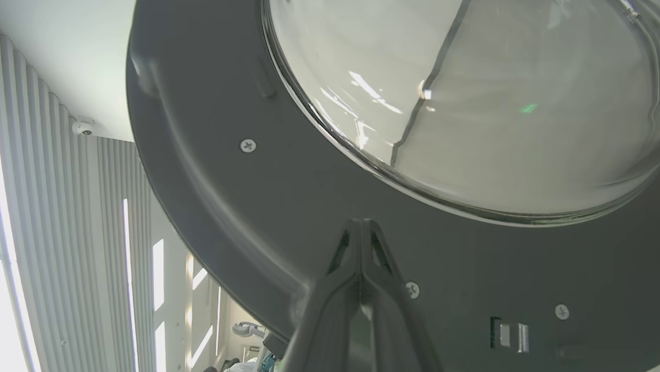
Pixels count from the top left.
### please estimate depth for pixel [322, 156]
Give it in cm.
about 11.6 centimetres

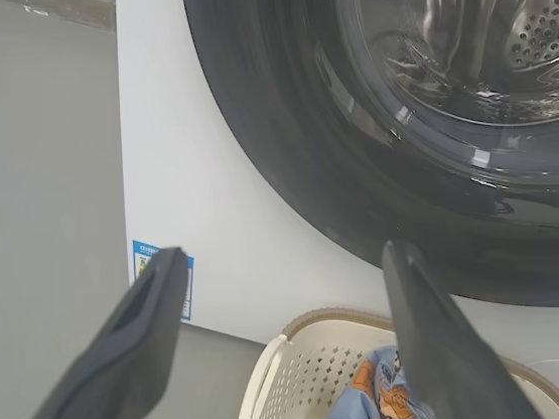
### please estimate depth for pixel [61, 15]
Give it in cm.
about 118.0 centimetres

